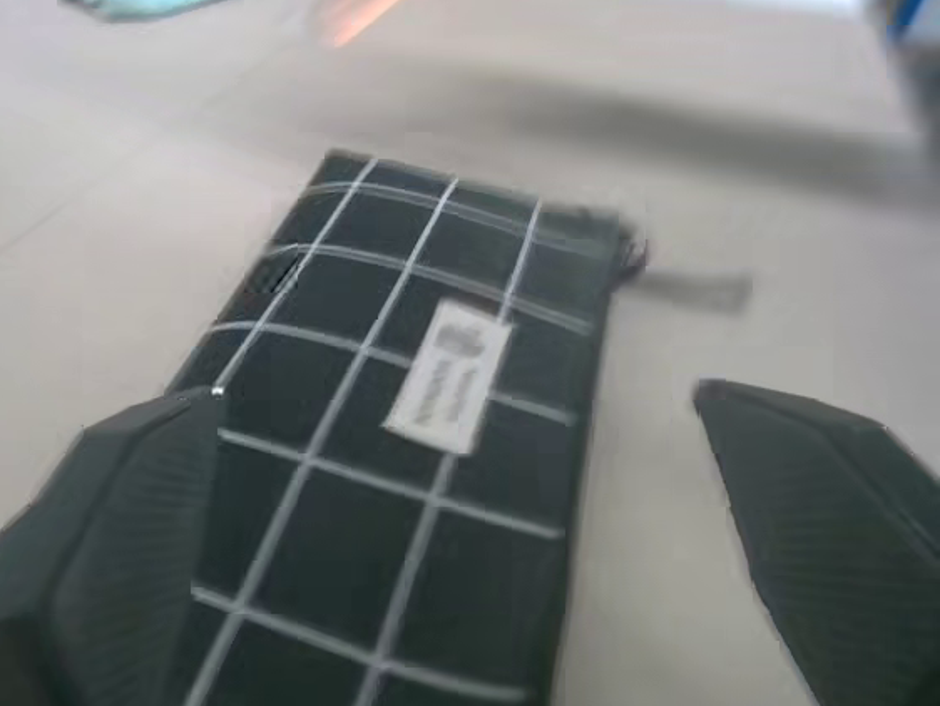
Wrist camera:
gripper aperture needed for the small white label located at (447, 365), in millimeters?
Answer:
24 millimeters.
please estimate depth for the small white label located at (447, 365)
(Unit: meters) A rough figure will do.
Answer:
0.20 meters.
